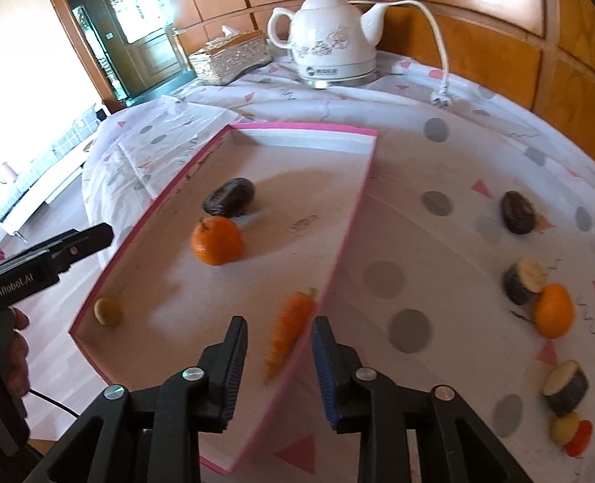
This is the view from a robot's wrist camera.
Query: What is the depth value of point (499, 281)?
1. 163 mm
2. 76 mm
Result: 1
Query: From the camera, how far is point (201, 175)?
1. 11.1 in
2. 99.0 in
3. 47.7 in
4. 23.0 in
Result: 1
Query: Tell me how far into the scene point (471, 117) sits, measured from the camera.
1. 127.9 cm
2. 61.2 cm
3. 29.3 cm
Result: 3
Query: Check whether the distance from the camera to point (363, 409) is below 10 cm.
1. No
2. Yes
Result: 2
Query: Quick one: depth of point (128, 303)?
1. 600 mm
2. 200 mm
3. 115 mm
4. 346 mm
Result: 2
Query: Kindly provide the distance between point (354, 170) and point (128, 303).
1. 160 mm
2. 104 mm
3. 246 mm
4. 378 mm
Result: 3
